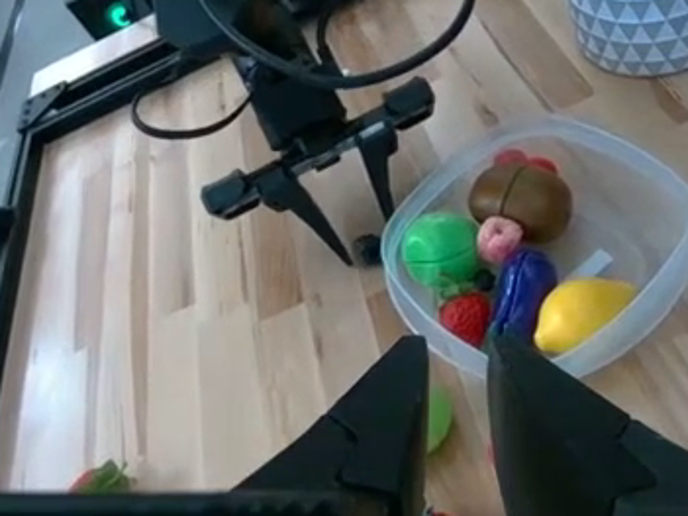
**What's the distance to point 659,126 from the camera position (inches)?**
about 16.9 inches

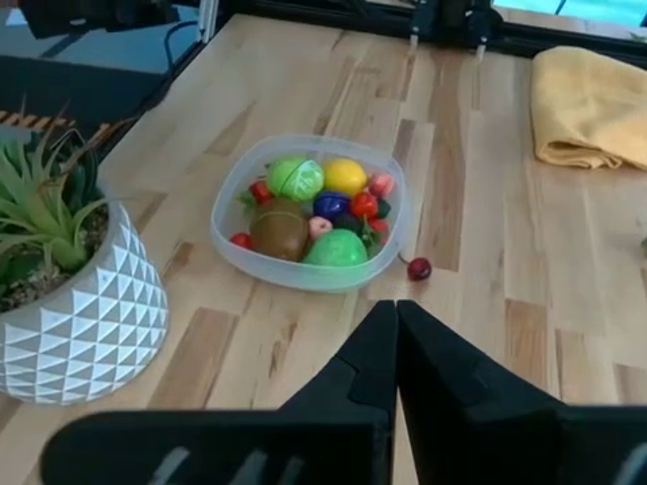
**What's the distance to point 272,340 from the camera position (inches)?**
about 14.2 inches

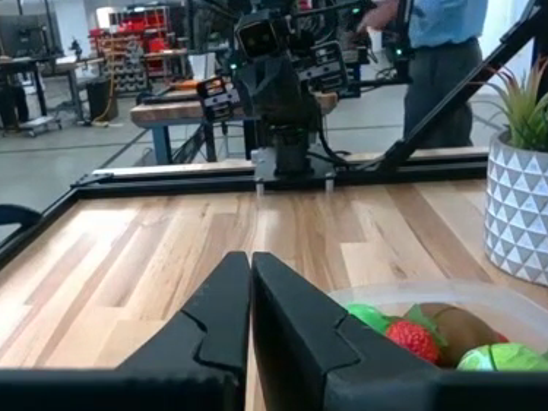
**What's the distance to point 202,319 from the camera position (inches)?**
about 2.8 inches

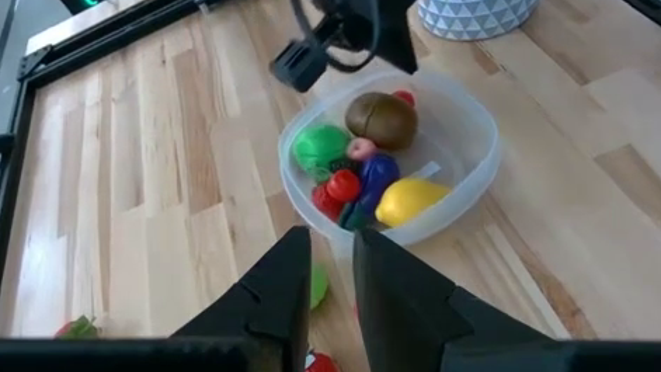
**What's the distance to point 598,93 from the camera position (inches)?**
about 16.0 inches

